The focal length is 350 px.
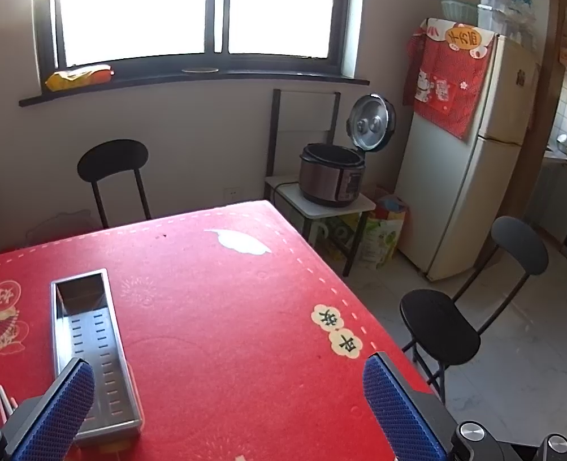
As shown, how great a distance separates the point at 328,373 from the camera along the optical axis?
0.46 metres

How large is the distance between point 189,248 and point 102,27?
1.08 metres

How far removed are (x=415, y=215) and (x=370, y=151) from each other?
0.57 m

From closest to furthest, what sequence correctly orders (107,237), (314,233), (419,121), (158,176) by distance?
1. (107,237)
2. (158,176)
3. (314,233)
4. (419,121)

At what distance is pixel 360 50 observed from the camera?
1.58 metres

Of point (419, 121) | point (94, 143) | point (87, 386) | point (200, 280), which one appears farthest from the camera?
point (419, 121)

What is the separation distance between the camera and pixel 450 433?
2.84 inches

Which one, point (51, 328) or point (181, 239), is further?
point (181, 239)

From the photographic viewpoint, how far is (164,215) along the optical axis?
152.2 centimetres

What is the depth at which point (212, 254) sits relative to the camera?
64.6 cm

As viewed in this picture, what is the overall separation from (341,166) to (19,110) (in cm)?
126.1

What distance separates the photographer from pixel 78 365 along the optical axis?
0.09 metres

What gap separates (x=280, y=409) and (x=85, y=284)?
36.5 cm

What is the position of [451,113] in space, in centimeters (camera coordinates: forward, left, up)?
(150.9, -83.9, 57.8)

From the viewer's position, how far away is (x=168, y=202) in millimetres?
1496

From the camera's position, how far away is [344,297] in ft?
1.95

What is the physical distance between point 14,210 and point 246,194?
107.1 cm

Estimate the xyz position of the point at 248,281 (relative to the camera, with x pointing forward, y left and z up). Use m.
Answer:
(0.597, 0.060, -0.089)

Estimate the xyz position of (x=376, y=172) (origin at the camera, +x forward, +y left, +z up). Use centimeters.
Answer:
(200.0, -55.1, 34.3)

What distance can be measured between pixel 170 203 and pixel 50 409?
151.1cm

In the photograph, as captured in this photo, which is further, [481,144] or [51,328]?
[481,144]

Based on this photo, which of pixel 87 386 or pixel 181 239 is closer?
pixel 87 386

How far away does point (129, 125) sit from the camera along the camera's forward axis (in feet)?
4.03
